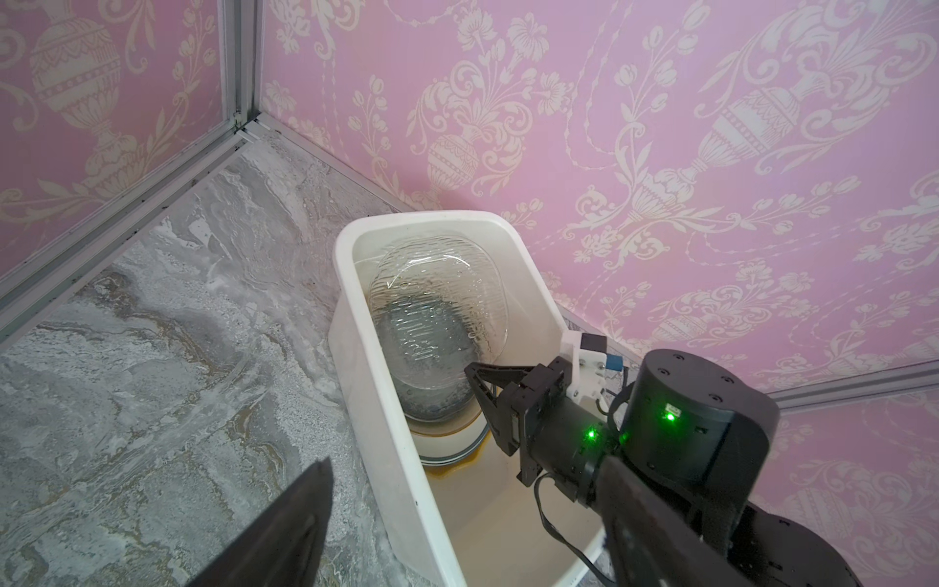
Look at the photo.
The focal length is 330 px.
1. Check whether the white plastic bin located at x=441, y=527 sits less than 12 cm away from the jaw tips. Yes or no?
no
